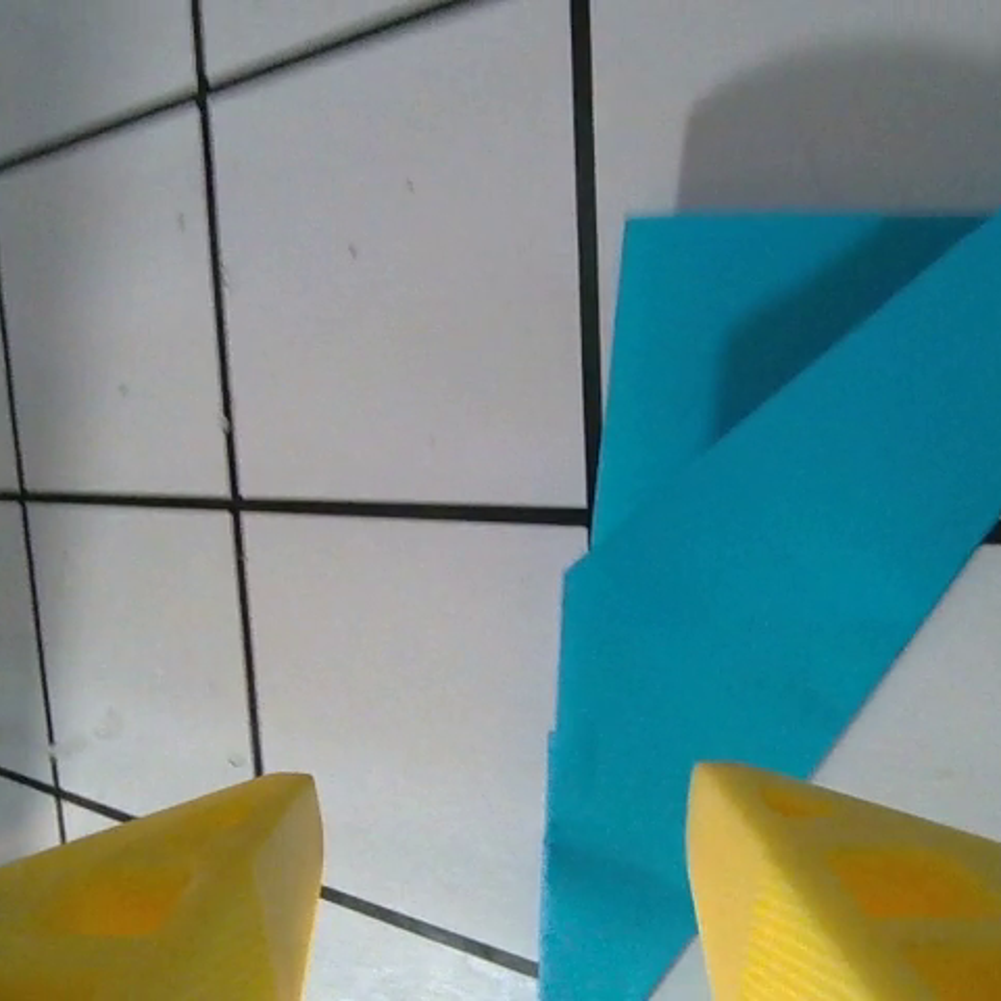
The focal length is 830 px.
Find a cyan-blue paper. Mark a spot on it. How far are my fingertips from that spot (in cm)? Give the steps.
Where the fingertips would meet: pixel (499, 813), depth ~ 9.3 cm
Cyan-blue paper: pixel (747, 595), depth ~ 13.9 cm
Ahead = object depth - fingertip depth = 13.9 - 9.3 = 4.6 cm
Right of the fingertips ~ 4.3 cm
Down from the fingertips ~ -2.0 cm
Straight-line distance = sqrt(ahead**2 + right**2 + down**2) = sqrt(4.6**2 + 4.3**2 + (-2.0)**2) = 6.6 cm
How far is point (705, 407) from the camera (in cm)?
14.1
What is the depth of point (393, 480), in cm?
18.2
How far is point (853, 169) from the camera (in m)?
0.13
